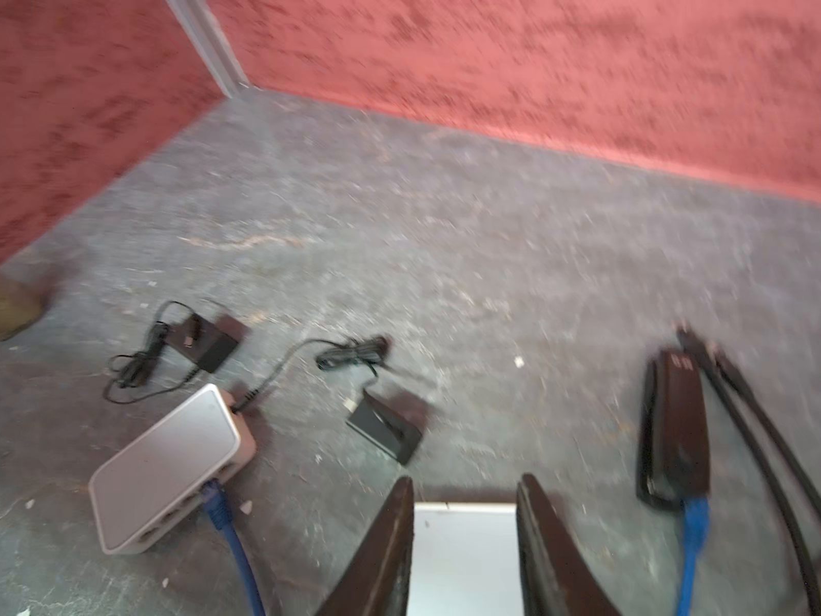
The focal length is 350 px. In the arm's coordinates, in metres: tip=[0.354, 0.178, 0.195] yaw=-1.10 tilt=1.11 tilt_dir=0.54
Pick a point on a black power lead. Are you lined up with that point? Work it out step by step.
Black power lead: at (809, 580)
Where the gripper would land if it went straight down: (489, 540)
Error right in the picture ~ 0.189 m
Error up in the picture ~ -0.020 m
Picture right, in the arm's axes = (cos(yaw), sin(yaw)) = (cos(-1.10), sin(-1.10)) = (0.454, -0.891)
Picture up, in the arm's axes = (-sin(yaw), cos(yaw)) = (0.891, 0.454)
Move = error right * picture right + error up * picture up = 0.189 * (0.454, -0.891) + (-0.020) * (0.891, 0.454) = (0.068, -0.177) m
New position = tip + move = (0.354, 0.178) + (0.068, -0.177) = (0.422, 0.001) m
Distance to move = sqrt(0.068**2 + (-0.177)**2) = 0.190 m
Lined up (within 0.02 m)? 0.190 >= 0.02, so no
